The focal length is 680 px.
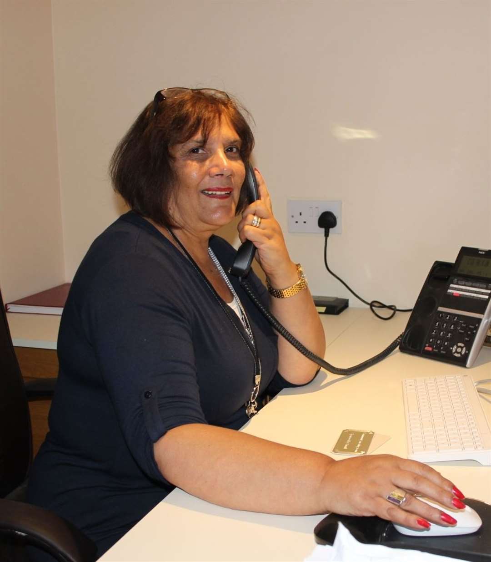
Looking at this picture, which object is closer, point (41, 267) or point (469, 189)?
point (469, 189)

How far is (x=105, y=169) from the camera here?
7.56 feet

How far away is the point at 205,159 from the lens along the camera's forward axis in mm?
1352

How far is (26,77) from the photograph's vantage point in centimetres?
215

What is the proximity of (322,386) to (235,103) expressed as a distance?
0.67m

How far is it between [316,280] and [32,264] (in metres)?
0.94

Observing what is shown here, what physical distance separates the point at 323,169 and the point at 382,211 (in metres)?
0.22

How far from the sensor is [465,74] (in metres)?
1.88

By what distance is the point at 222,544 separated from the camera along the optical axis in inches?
33.0

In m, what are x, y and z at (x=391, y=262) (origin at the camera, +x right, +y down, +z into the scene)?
(0.44, -0.06, 2.05)

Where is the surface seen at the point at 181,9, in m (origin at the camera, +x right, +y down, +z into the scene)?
(-0.20, -0.85, 2.12)

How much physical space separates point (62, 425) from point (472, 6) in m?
1.53

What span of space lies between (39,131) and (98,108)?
0.69 feet

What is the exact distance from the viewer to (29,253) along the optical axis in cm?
222

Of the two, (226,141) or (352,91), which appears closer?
(226,141)

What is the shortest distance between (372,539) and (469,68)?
4.84ft

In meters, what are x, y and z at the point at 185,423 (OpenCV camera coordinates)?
(-0.09, 0.20, 0.97)

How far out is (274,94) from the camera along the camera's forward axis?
6.82 ft

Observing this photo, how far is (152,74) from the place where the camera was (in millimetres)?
2199

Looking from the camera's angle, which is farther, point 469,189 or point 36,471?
point 469,189

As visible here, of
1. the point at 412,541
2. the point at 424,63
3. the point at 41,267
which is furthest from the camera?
the point at 41,267

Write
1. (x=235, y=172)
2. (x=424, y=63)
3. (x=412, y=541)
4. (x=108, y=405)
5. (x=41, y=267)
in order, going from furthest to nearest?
(x=41, y=267) > (x=424, y=63) > (x=235, y=172) > (x=108, y=405) > (x=412, y=541)

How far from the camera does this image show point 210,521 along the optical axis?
0.89 meters
